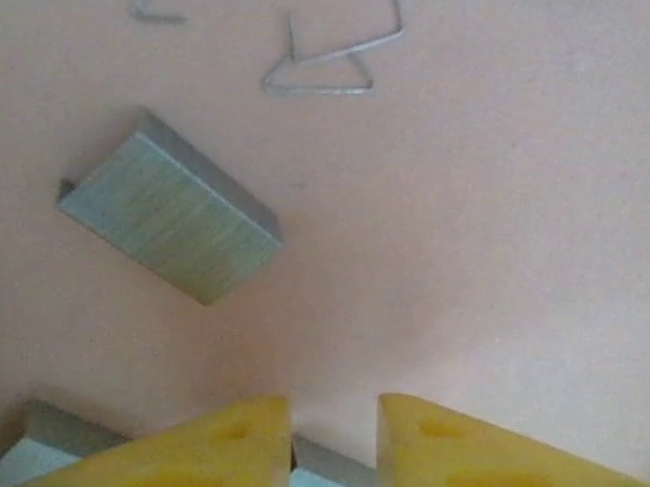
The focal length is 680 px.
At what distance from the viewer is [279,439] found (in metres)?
0.08

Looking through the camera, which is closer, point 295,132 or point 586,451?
point 295,132

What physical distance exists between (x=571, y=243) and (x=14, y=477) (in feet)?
0.27

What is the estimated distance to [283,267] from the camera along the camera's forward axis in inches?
3.34

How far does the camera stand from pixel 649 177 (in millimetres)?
92

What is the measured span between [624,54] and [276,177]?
44 millimetres

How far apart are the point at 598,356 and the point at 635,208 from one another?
0.03 meters

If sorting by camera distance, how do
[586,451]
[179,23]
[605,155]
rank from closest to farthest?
[179,23]
[605,155]
[586,451]

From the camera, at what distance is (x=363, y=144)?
7.8cm

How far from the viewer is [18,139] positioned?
7.0 cm

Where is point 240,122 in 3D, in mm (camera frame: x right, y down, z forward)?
(-9, -13, 73)

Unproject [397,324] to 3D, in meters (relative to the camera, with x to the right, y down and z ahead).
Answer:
(0.010, 0.011, 0.096)

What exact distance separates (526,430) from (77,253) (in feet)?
0.26

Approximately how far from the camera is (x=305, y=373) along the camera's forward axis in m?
0.10

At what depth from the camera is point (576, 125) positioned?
8.3 centimetres

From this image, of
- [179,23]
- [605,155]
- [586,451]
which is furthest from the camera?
[586,451]

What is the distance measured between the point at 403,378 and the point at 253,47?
56mm

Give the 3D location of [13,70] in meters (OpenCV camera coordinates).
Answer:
(-0.031, -0.017, 0.065)

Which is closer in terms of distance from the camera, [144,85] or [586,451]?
[144,85]

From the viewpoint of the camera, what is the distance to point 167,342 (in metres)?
0.09

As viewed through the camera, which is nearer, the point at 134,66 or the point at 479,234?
the point at 134,66

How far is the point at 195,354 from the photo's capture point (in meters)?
0.09
